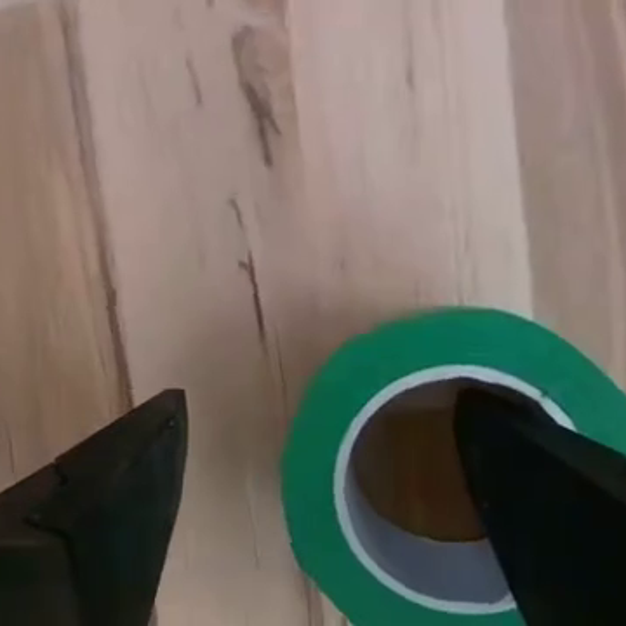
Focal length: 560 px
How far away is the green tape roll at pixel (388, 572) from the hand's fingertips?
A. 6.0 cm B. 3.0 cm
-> B
